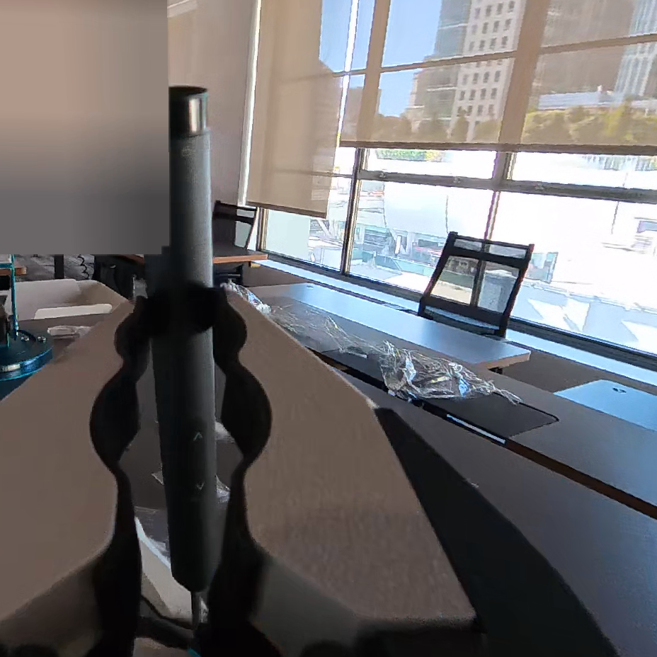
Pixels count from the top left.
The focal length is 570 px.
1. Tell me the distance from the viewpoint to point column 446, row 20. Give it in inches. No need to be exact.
164 in
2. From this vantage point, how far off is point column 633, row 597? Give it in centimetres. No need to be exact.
39 cm
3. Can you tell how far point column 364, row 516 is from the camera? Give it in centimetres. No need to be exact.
8 cm
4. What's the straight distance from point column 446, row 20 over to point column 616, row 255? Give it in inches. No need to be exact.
75 in
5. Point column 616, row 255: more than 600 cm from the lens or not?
no
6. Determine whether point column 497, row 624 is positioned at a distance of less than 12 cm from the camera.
yes
